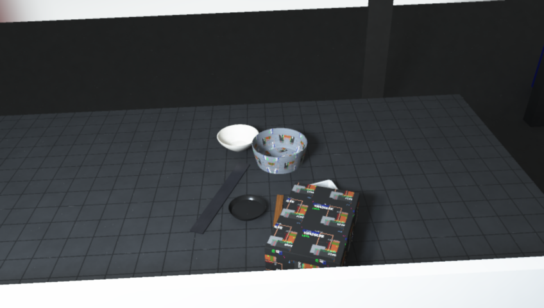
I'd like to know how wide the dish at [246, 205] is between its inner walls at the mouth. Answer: 91 millimetres.
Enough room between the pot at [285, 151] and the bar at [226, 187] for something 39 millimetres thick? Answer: No.
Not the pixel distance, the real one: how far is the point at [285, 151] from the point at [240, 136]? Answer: 152 millimetres.
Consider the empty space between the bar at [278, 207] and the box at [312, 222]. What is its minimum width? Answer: 17 millimetres.
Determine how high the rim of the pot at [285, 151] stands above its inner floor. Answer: 60 millimetres.
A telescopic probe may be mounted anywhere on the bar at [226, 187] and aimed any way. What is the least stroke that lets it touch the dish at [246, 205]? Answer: 23 millimetres.
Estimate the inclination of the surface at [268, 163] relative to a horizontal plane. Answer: 79°.
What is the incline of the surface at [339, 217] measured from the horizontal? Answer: 0°.
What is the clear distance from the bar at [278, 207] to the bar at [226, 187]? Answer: 118 millimetres.
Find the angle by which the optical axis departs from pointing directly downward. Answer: 56°.
